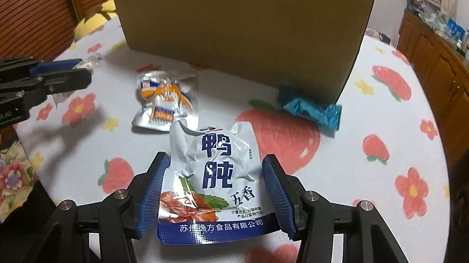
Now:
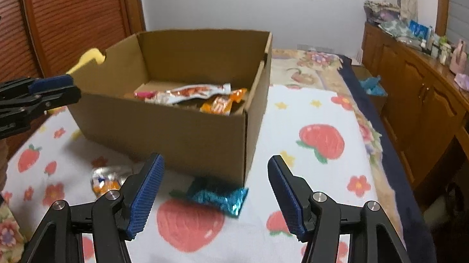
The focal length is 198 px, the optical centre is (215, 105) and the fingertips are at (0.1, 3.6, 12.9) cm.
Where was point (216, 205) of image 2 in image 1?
[312, 117]
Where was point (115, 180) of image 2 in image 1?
[173, 84]
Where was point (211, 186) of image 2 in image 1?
[306, 95]
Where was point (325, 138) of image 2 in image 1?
[394, 80]
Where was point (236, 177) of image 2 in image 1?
[332, 90]
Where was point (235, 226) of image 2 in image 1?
[331, 147]
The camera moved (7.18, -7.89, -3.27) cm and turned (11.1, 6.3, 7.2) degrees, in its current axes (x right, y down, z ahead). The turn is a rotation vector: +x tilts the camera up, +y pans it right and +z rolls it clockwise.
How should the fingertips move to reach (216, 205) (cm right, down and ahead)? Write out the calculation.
Same point in image 1: (312, 117)
Lens distortion: too large to triangulate
Depth by eye ≈ 20.3 cm
Right of the camera ≈ 0.1 cm
Down from the camera ≈ 11.3 cm
Offset = (right, down, depth) - fingertips = (0.1, 11.3, 20.3) - (0.1, 3.6, 12.9) = (0.0, 7.7, 7.4) cm
Between the fingers? no
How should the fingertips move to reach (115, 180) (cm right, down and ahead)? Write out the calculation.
Same point in image 1: (173, 84)
Lens distortion: too large to triangulate
Depth by eye ≈ 23.1 cm
Right of the camera ≈ -13.7 cm
Down from the camera ≈ 10.3 cm
Offset = (right, down, depth) - fingertips = (-13.7, 10.3, 23.1) - (0.1, 3.6, 12.9) = (-13.8, 6.7, 10.2) cm
Between the fingers? no
